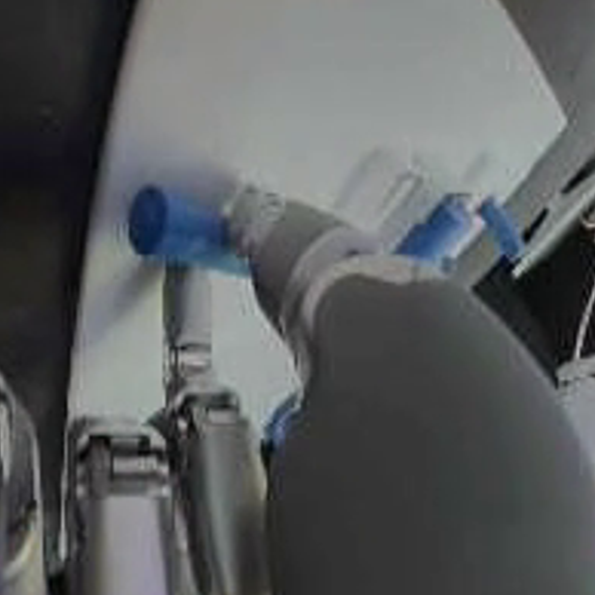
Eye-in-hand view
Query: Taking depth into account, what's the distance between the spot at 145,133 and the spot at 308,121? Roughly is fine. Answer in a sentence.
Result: I get 5 cm.
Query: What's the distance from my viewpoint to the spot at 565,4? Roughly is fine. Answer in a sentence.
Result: It's 17 cm away.
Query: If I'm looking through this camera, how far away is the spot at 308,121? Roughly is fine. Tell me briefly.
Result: About 12 cm from the camera.
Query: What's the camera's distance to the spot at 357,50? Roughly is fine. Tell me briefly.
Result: Roughly 11 cm from the viewpoint.
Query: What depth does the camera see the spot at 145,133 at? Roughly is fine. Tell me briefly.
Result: Depth: 9 cm.
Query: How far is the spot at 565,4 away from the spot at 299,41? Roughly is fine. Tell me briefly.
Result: 16 cm or so.
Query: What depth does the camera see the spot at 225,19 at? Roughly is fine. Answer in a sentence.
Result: The camera is 8 cm from the spot at 225,19.
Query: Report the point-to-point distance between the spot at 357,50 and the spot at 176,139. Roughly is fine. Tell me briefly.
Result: Around 6 cm, point to point.
